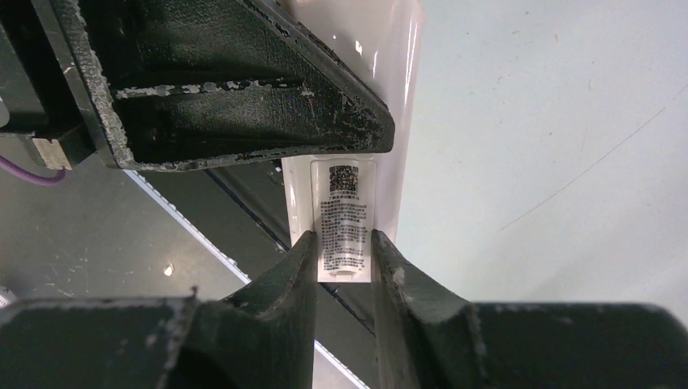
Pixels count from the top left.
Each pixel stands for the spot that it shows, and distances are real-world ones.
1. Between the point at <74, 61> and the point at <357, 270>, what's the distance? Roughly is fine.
~121 mm
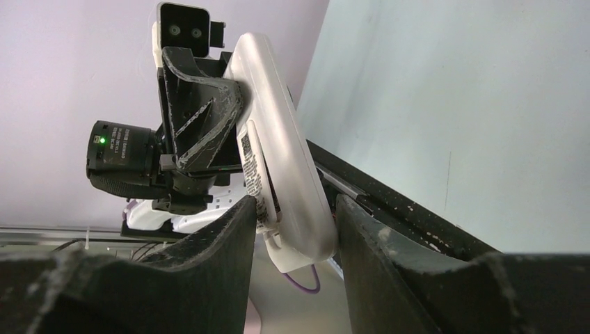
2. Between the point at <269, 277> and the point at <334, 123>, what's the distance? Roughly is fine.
~387 mm
